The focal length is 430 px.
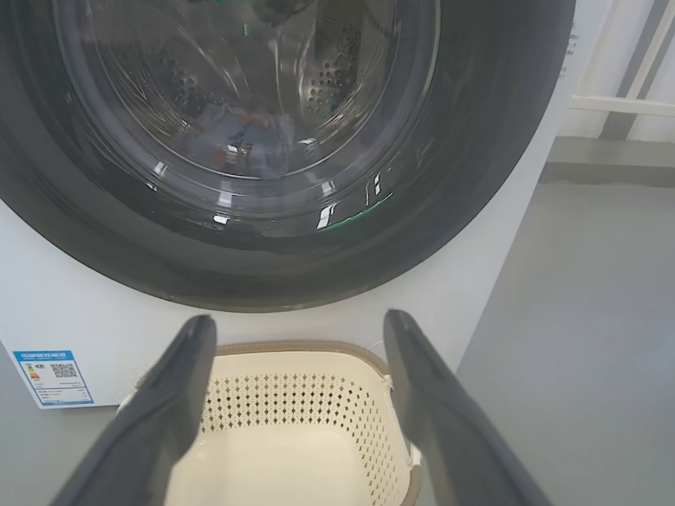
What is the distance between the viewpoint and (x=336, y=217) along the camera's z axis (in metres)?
0.39

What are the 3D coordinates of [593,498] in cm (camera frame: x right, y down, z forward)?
(30.5, 29.3, 50.5)

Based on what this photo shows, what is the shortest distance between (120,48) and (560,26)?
325 millimetres

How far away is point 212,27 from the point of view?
0.31 meters

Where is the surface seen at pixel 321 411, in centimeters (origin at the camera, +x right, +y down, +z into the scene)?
(-2.0, 20.2, 53.4)

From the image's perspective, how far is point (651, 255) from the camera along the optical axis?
99.7 cm

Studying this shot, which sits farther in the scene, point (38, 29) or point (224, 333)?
point (224, 333)

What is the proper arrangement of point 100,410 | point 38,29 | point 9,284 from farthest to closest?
point 100,410, point 9,284, point 38,29

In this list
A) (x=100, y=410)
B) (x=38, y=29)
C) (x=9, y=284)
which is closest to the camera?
(x=38, y=29)

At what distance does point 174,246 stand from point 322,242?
0.14 meters

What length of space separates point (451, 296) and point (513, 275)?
17.32 inches

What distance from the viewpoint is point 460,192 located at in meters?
0.37

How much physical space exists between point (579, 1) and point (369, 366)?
394 mm

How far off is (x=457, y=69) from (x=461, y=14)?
3.8cm

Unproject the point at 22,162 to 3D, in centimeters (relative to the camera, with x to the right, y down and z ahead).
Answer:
(-23.8, -6.9, 29.6)

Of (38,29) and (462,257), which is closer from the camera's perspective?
(38,29)

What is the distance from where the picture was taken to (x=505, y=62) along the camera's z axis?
0.31 m

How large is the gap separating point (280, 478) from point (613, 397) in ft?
1.66

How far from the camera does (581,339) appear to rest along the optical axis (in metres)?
0.74

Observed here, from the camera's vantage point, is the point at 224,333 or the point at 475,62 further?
the point at 224,333

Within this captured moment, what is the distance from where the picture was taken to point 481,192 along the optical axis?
1.225 ft

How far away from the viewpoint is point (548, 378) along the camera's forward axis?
0.66 meters

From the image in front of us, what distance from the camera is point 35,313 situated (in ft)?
1.35
